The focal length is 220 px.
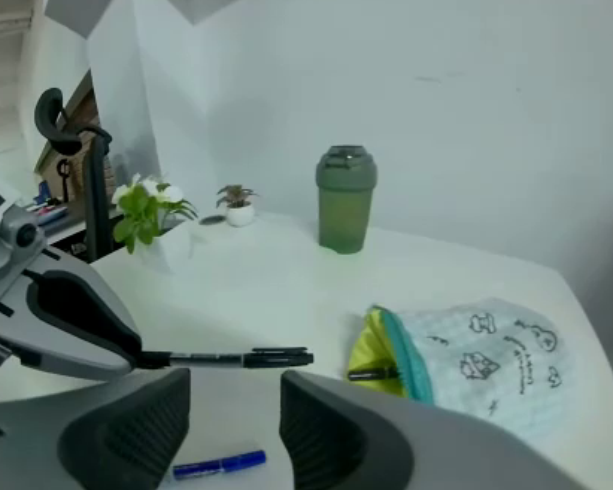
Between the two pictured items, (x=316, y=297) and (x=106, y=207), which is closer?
(x=316, y=297)

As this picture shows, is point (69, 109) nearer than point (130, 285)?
No

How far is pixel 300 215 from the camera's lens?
0.609 meters

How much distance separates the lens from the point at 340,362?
0.607 ft

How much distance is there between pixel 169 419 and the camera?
0.062m

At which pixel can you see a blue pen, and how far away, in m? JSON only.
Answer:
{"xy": [219, 463], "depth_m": 0.092}

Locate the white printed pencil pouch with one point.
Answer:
[488,344]

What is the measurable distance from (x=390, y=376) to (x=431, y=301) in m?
0.143

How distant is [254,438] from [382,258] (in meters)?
0.293

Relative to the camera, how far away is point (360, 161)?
297mm

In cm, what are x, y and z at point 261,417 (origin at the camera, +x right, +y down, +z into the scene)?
(-2.5, 12.5, 13.5)

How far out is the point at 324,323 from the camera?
22.6 centimetres

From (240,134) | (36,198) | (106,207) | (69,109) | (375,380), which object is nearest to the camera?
(375,380)

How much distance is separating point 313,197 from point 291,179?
0.075 meters

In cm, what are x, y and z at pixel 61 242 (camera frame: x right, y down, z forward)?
(-122.3, -4.2, 72.0)

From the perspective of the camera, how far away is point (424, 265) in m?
0.333

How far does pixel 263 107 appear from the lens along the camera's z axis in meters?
0.525

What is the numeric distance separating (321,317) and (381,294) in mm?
85

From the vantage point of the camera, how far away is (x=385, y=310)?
0.593 ft
